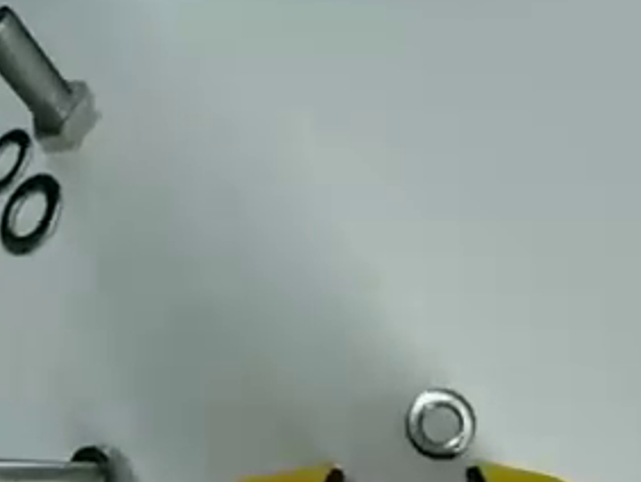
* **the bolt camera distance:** 89 mm
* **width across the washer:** 20 mm
